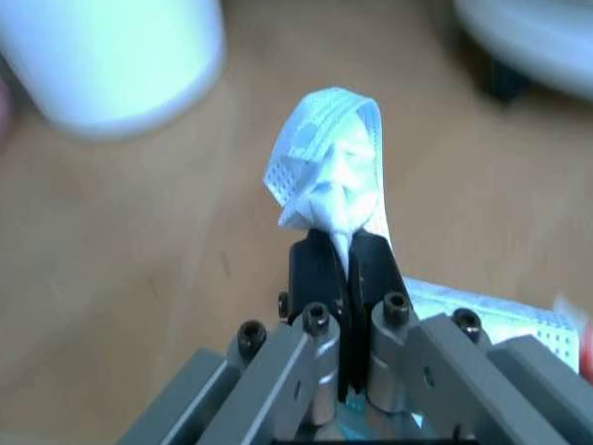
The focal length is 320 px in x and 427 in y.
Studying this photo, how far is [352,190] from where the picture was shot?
4.76 inches

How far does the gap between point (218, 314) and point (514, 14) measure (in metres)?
0.472

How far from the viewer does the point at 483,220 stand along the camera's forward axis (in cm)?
39.2

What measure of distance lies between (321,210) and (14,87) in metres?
0.748

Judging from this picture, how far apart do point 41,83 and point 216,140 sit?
0.826 feet

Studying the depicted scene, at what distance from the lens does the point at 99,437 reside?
0.301m

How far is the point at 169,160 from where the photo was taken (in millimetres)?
480

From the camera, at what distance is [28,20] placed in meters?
0.401

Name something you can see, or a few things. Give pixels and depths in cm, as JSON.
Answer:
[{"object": "blue-white wrapper", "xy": [331, 176], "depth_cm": 11.8}, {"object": "floor", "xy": [115, 283], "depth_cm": 38.3}]

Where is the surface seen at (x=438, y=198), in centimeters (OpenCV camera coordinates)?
(18.3, -2.2, 41.2)

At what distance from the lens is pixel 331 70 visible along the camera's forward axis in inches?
22.23

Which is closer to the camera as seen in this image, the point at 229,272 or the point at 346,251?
the point at 346,251

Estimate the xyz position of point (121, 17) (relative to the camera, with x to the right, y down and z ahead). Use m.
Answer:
(-0.230, -0.202, 0.420)

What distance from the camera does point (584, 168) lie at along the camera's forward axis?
422 millimetres

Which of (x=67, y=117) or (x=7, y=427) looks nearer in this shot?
(x=7, y=427)

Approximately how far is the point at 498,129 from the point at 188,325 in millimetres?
470

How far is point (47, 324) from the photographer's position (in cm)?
36.1

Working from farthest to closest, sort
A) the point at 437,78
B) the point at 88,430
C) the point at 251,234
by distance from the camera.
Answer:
the point at 437,78 > the point at 251,234 > the point at 88,430
